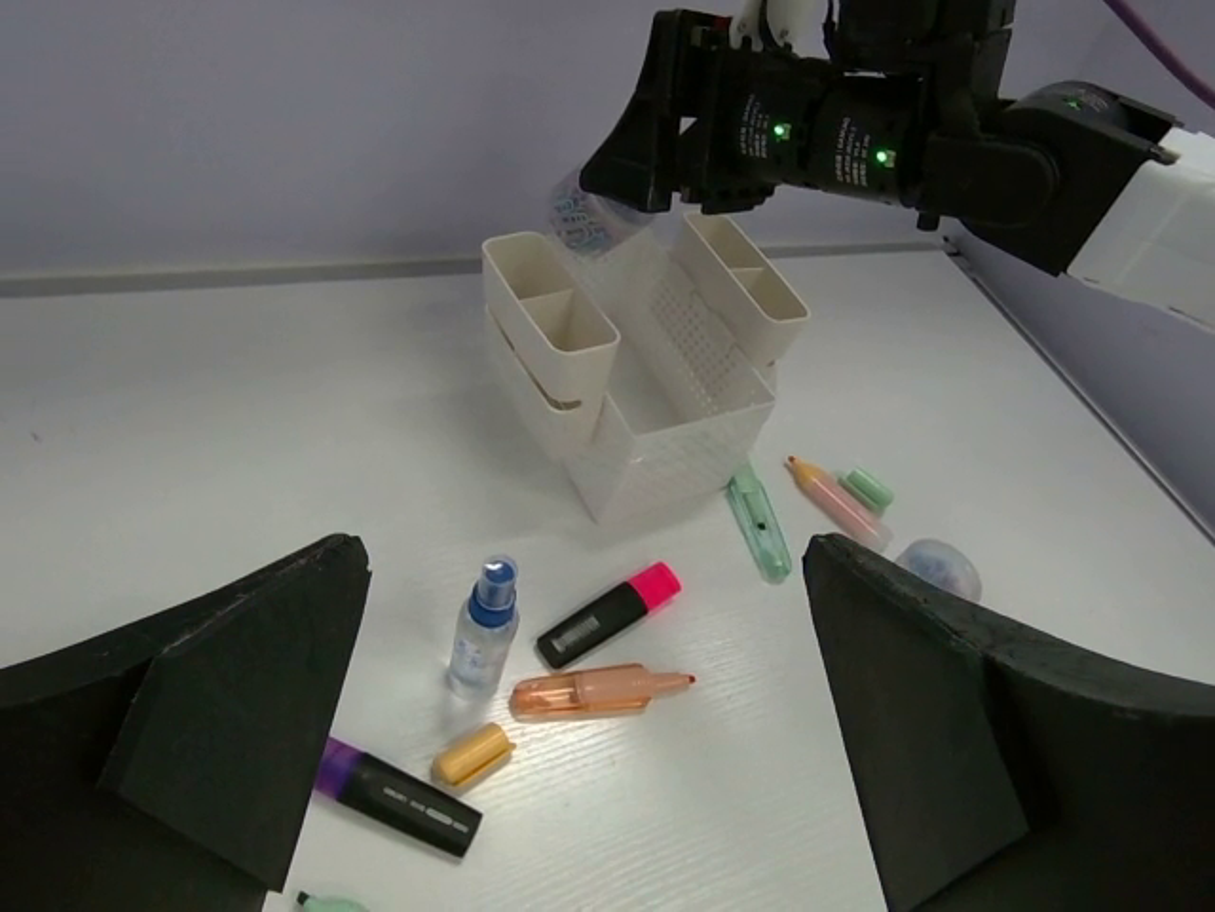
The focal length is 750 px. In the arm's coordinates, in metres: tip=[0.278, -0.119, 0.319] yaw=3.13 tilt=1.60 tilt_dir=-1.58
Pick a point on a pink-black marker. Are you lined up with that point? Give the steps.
Pink-black marker: pixel (642, 597)
Where the gripper would land, going straight down: (466, 884)
Gap right in the image: about 0.094 m
Gap up in the image: about 0.170 m
Image right, in the arm's axes = (cos(yaw), sin(yaw)) = (cos(3.13), sin(3.13)) = (-1.000, 0.012)
Image up, in the arm's axes = (-sin(yaw), cos(yaw)) = (-0.012, -1.000)
Move = gap right * image right + gap up * image up = 0.094 * (-1.000, 0.012) + 0.170 * (-0.012, -1.000) = (-0.096, -0.169) m
Goal = tip + move = (0.278, -0.119) + (-0.096, -0.169) = (0.182, -0.288) m
Distance to move = sqrt((-0.096)^2 + (-0.169)^2) = 0.194 m
Lined up (within 0.02 m)? 0.194 >= 0.02, so no
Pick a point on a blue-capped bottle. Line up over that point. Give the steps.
Blue-capped bottle: pixel (486, 626)
Where the gripper would land, going straight down: (466, 884)
Gap right in the image: about -0.008 m (measured parallel to the ground, though from here the point appears right of the landing spot)
Gap up in the image: about 0.096 m
Image right, in the arm's axes = (cos(yaw), sin(yaw)) = (cos(3.13), sin(3.13)) = (-1.000, 0.012)
Image up, in the arm's axes = (-sin(yaw), cos(yaw)) = (-0.012, -1.000)
Move = gap right * image right + gap up * image up = -0.008 * (-1.000, 0.012) + 0.096 * (-0.012, -1.000) = (0.007, -0.096) m
Goal = tip + move = (0.278, -0.119) + (0.007, -0.096) = (0.285, -0.215) m
Distance to move = sqrt(0.007^2 + (-0.096)^2) = 0.096 m
Lined up to begin with (within 0.02 m)? 0.096 >= 0.02, so no
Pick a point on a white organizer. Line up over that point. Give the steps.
White organizer: pixel (638, 455)
Where the gripper would land, going straight down: (466, 884)
Gap right in the image: about 0.075 m
Gap up in the image: about 0.231 m
Image right, in the arm's axes = (cos(yaw), sin(yaw)) = (cos(3.13), sin(3.13)) = (-1.000, 0.012)
Image up, in the arm's axes = (-sin(yaw), cos(yaw)) = (-0.012, -1.000)
Move = gap right * image right + gap up * image up = 0.075 * (-1.000, 0.012) + 0.231 * (-0.012, -1.000) = (-0.078, -0.230) m
Goal = tip + move = (0.278, -0.119) + (-0.078, -0.230) = (0.200, -0.349) m
Distance to move = sqrt((-0.078)^2 + (-0.230)^2) = 0.243 m
Lined up to begin with (within 0.02 m)? 0.243 >= 0.02, so no
